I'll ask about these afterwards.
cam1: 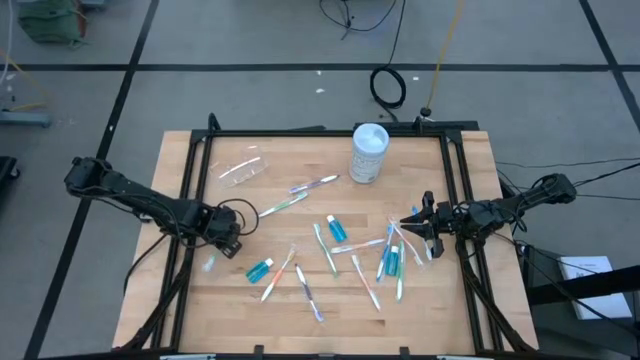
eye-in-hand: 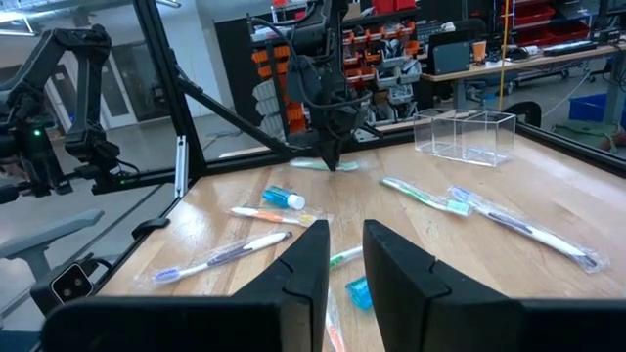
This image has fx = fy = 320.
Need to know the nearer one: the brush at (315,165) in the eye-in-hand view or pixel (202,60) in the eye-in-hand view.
brush at (315,165) in the eye-in-hand view
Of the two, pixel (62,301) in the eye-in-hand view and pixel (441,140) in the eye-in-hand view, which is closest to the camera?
pixel (62,301) in the eye-in-hand view
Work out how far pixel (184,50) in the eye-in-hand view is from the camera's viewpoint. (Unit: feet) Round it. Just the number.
16
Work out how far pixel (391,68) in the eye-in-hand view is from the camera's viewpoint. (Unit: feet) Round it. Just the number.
7
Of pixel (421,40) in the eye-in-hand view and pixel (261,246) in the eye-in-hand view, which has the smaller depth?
pixel (261,246) in the eye-in-hand view
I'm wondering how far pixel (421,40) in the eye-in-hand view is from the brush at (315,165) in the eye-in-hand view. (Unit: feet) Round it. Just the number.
7
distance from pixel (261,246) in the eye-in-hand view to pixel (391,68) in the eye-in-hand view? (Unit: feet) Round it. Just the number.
7
